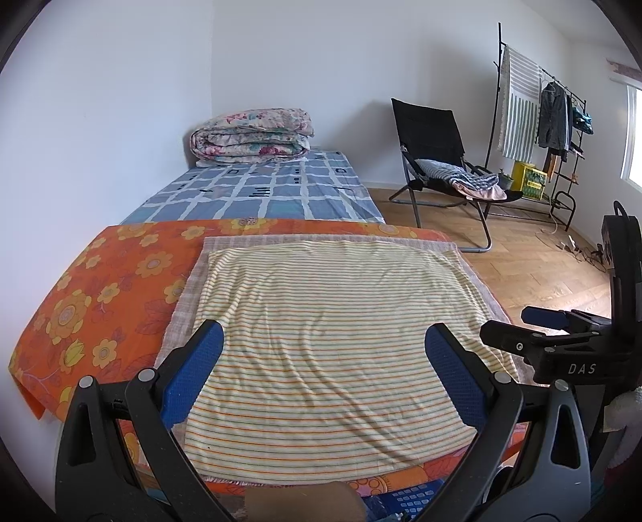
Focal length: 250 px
Question: The folded floral quilt at (250,135) is how far from the camera? Round it. Don't use digits.
Answer: One hundred twenty-eight centimetres

Question: Is the clothes rack at (499,80) less than 240 centimetres away from where the picture was taken? (Y/N)
Answer: Y

Question: how far away is the wooden floor at (534,264) from the camera in this shot
Round it. Don't use digits.
Answer: One hundred sixteen centimetres

